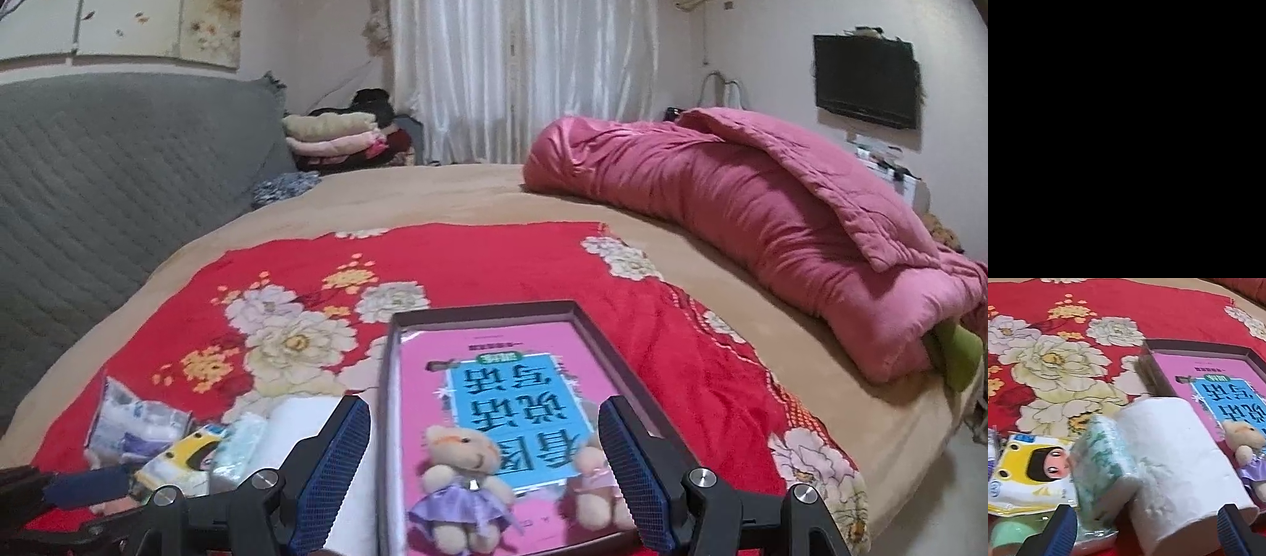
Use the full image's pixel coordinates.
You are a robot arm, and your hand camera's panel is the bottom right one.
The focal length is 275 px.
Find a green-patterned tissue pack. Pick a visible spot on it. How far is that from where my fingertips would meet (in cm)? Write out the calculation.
Where the fingertips would meet: at (1148, 509), depth ≈ 13.1 cm
Green-patterned tissue pack: at (1102, 469), depth ≈ 18.6 cm
Ahead = object depth - fingertip depth = 18.6 - 13.1 = 5.5 cm
Right of the fingertips ≈ -3.2 cm
Down from the fingertips ≈ -1.3 cm
Distance = √(ahead² + right² + down²) = √(5.5² + (-3.2)² + (-1.3)²) = 6.5 cm
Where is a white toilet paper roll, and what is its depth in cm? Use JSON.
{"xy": [1179, 469], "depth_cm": 18.7}
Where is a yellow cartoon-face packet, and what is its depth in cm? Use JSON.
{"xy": [1030, 474], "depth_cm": 20.6}
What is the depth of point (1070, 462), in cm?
22.9
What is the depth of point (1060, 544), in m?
0.095
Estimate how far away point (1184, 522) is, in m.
0.161
